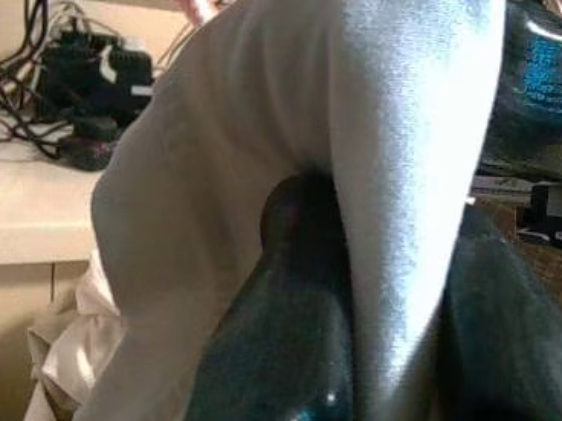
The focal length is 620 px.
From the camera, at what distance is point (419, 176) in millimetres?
65

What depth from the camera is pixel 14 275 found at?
2.174 feet

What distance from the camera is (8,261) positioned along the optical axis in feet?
2.10

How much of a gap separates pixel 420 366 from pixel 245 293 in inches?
0.75

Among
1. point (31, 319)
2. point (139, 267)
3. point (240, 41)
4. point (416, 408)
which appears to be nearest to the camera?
point (416, 408)

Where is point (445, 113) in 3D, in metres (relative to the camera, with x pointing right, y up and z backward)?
(0.018, 0.011, -0.067)

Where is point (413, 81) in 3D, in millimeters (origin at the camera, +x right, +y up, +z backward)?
(15, 14, -67)

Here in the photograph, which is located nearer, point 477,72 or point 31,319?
point 477,72

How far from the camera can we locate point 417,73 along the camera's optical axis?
0.07 metres

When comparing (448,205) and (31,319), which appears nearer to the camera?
(448,205)

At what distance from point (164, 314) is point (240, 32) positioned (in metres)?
0.06

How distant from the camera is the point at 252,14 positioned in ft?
0.30

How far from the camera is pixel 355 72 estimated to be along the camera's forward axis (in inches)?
2.69

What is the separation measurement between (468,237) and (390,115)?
17 mm

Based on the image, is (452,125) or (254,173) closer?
(452,125)

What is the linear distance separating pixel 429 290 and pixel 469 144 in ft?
0.06

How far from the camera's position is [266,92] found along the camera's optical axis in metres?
0.09

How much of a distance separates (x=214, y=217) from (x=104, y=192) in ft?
0.09

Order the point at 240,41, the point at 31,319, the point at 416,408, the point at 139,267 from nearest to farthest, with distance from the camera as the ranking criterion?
the point at 416,408 → the point at 240,41 → the point at 139,267 → the point at 31,319

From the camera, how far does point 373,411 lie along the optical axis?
0.06 m

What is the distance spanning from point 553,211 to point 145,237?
3.49 inches

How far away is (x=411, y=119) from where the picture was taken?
6.6cm

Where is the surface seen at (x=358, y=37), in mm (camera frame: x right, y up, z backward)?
(9, 20, -69)
